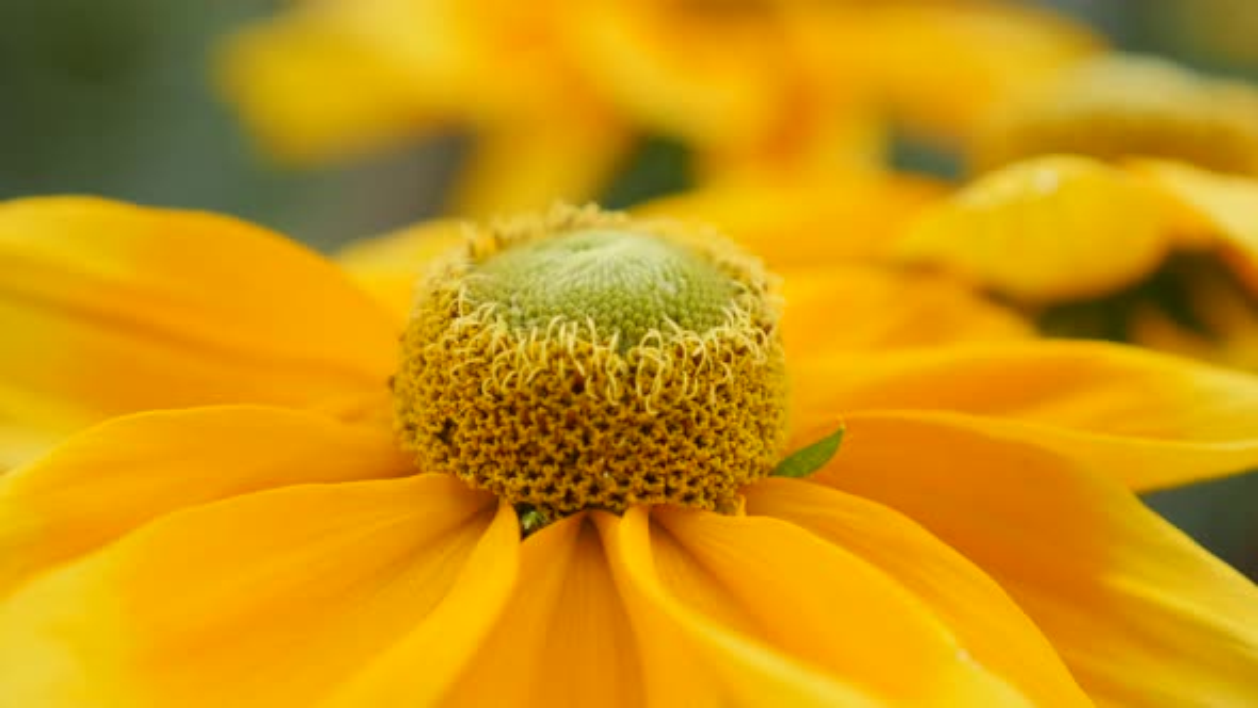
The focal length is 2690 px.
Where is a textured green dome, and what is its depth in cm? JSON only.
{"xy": [604, 284], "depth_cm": 14.0}
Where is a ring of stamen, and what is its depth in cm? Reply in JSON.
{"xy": [595, 365], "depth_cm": 13.7}
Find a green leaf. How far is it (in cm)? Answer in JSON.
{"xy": [809, 457], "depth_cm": 14.2}
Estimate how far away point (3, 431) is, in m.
0.142
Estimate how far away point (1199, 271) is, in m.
0.177
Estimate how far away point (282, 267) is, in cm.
15.4
